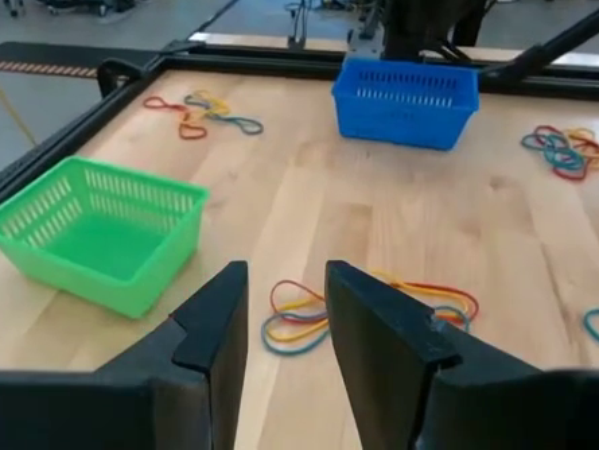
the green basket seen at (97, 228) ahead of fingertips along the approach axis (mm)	283
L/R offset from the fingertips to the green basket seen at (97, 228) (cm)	left 15.1
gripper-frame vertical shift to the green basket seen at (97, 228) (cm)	down 9.9
